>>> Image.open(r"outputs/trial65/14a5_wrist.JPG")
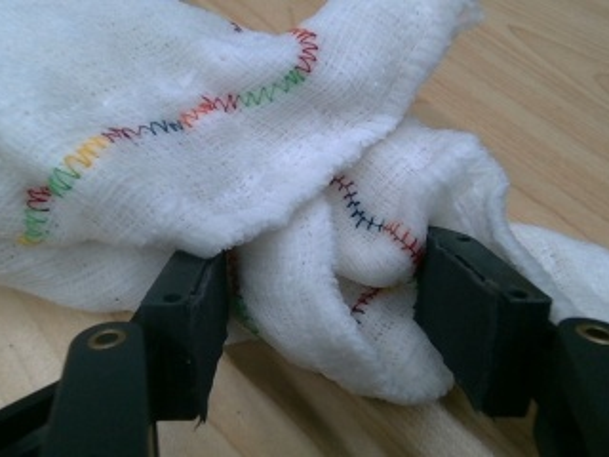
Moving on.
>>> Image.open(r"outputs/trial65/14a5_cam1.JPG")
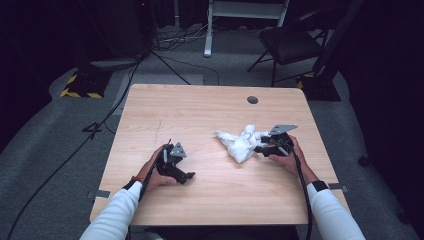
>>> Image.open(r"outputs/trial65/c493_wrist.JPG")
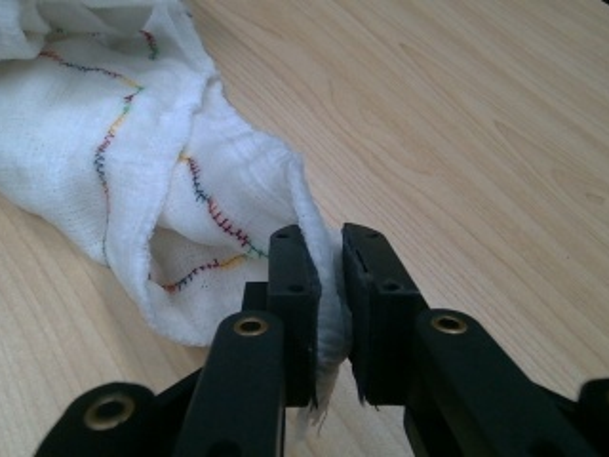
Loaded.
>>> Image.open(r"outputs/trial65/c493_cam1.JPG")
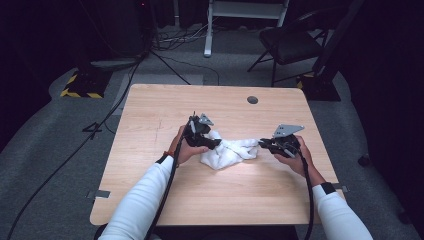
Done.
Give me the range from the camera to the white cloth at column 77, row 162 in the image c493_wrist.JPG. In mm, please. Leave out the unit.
140

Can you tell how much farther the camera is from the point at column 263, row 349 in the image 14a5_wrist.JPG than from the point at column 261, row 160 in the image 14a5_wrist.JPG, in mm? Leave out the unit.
24

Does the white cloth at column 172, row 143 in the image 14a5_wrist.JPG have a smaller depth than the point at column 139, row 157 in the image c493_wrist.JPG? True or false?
true

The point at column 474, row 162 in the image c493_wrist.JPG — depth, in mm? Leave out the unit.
211

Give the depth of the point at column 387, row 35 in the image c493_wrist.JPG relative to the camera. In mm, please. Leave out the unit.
259

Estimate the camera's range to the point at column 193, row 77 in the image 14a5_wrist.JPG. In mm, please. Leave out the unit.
81

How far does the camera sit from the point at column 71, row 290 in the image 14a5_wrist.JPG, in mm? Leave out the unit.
89

